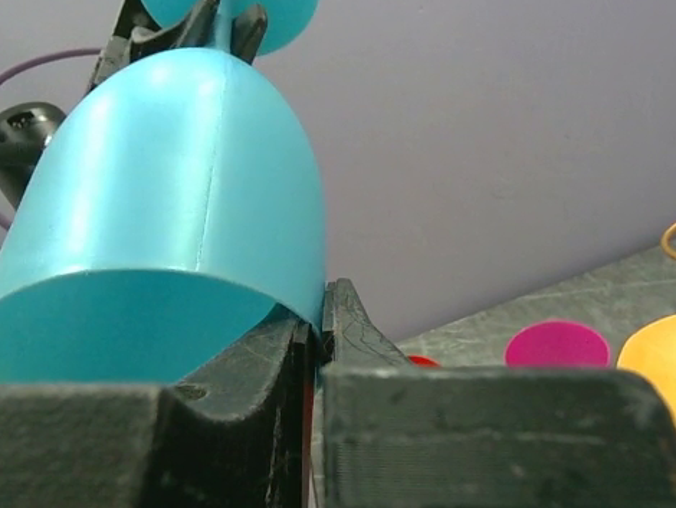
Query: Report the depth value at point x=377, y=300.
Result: The camera is 79.9 cm from point x=377, y=300.
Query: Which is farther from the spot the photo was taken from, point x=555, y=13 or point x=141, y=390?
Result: Point x=555, y=13 is more distant.
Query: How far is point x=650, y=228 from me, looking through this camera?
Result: It's about 82.0 cm away.
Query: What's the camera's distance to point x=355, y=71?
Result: That's 65.5 cm.
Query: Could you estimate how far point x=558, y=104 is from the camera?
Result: It's about 71.1 cm away.
